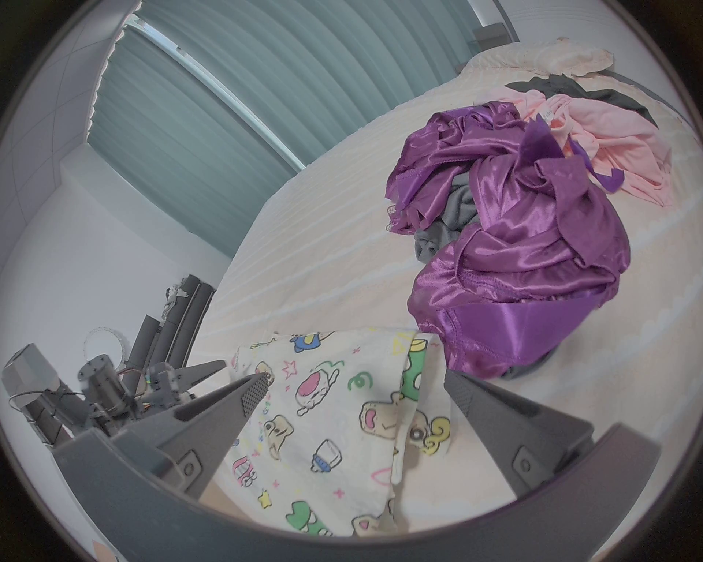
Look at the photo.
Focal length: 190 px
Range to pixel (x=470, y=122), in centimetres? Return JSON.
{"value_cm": 16.8}
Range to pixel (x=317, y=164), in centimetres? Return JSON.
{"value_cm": 91.5}
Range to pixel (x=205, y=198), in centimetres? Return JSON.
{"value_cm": 159.6}
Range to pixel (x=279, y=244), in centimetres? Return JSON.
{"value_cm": 53.4}
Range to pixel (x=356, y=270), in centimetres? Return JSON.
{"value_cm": 26.7}
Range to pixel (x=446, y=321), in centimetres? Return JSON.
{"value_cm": 13.3}
